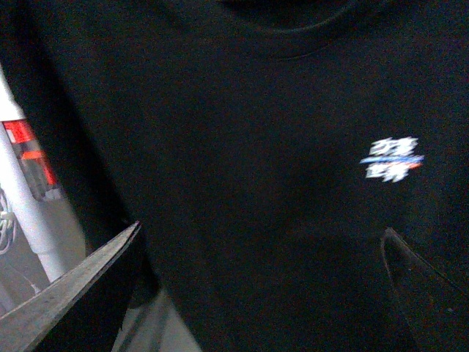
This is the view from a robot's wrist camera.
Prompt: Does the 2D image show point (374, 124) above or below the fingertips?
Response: In the 2D image, point (374, 124) is above the fingertips.

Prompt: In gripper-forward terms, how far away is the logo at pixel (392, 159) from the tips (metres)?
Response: The logo at pixel (392, 159): 0.13m.

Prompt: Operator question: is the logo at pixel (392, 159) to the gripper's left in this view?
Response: no

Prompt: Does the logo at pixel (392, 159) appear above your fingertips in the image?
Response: Yes.

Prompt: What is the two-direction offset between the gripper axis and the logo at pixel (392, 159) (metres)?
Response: It's 0.12m to the right and 0.04m down in the gripper's frame.

